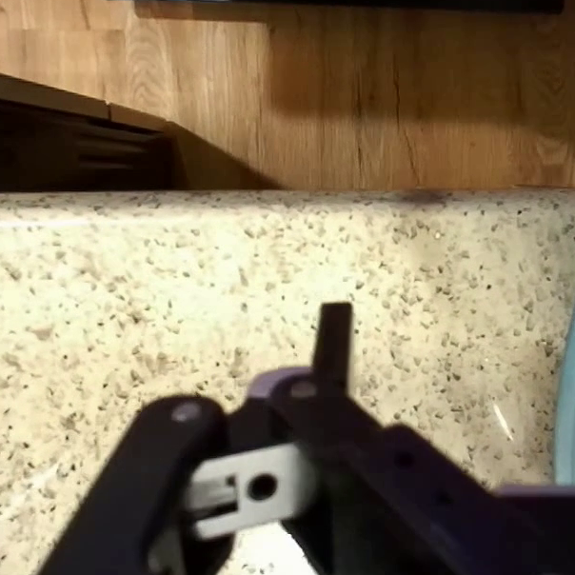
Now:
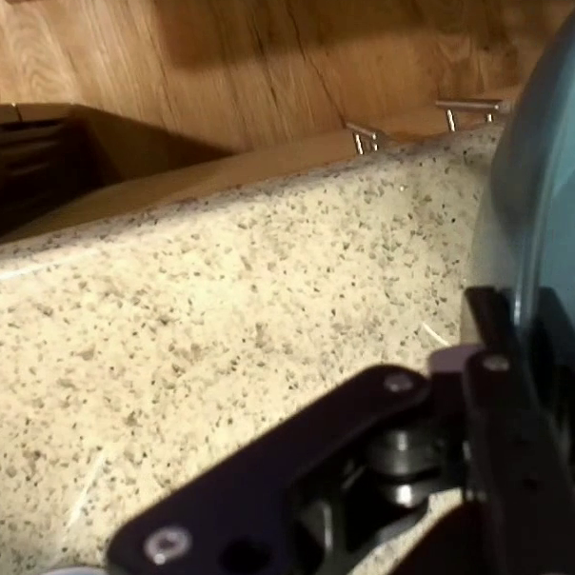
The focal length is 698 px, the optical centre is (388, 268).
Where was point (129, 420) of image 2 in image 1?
[68, 422]
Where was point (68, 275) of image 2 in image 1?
[47, 240]
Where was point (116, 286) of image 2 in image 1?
[95, 265]
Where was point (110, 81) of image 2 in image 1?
[209, 107]
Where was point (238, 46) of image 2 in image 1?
[337, 101]
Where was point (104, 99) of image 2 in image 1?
[198, 123]
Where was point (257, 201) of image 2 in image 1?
[273, 210]
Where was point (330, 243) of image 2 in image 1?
[342, 277]
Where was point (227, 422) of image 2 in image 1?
hidden
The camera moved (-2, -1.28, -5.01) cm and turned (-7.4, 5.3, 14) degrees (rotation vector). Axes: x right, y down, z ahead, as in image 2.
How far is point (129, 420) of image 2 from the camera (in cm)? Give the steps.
In image 1: (68, 422)
Lens distortion: small
Without the rotation = (68, 422) rotated by (7.4, -5.3, -14) degrees = (35, 417)
Parallax in x = 35 − 129 = -94 px
Pixels from centre = 35 − 388 = -353 px
Depth = (focal length × move right − pixels from centre × move ahead) ÷ parallax = (698 × (-2) − (-353) × (-5.01)) ÷ (-94) = (-1396 − 1768.53) ÷ (-94) = -3164.53 ÷ (-94) = 33.7 cm
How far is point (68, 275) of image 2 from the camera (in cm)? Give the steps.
In image 1: (47, 240)
Lens distortion: small
Without the rotation = (47, 240) rotated by (7.4, -5.3, -14) degrees = (-47, 243)
Parallax in x = -47 − 68 = -115 px
Pixels from centre = -47 − 388 = -435 px
Depth = (focal length × move right − pixels from centre × move ahead) ÷ parallax = (698 × (-2) − (-435) × (-5.01)) ÷ (-115) = (-1396 − 2179.35) ÷ (-115) = -3575.35 ÷ (-115) = 31.1 cm
